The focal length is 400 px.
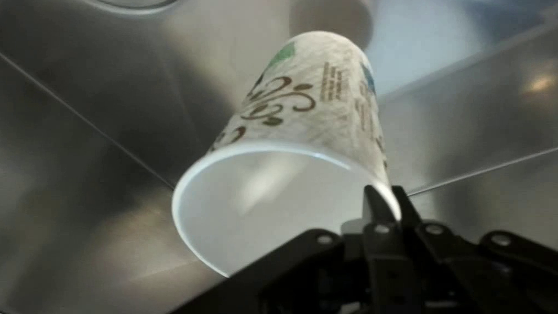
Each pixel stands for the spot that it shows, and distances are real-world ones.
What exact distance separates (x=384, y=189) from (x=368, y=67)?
0.346 feet

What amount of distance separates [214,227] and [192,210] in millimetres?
18

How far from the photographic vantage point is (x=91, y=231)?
315 millimetres

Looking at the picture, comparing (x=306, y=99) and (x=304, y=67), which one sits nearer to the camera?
(x=306, y=99)

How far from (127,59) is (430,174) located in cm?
24.4

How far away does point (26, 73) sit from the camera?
12.22 inches

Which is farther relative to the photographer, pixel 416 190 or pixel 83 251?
pixel 416 190

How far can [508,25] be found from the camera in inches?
9.19

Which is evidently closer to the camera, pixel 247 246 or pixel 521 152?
pixel 247 246

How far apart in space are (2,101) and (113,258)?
13.5 centimetres

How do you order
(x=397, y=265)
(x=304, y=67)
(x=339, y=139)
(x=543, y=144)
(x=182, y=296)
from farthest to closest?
(x=182, y=296), (x=543, y=144), (x=304, y=67), (x=339, y=139), (x=397, y=265)

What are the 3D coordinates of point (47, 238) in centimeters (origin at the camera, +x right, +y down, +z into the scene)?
(-15.8, 5.6, 28.7)

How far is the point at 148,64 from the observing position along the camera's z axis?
0.295 metres

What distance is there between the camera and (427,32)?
24.6 cm

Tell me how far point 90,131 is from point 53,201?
6.5 cm

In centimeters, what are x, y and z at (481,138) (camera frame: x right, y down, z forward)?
(14.9, -1.4, 28.8)

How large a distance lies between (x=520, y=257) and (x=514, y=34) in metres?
0.181

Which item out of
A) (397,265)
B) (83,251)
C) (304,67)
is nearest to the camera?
(397,265)

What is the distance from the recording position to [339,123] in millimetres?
147

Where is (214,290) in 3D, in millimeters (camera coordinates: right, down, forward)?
(-15, 32, 98)

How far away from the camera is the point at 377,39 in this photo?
25.5 cm

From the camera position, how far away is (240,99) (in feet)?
1.003

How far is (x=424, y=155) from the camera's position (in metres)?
0.310
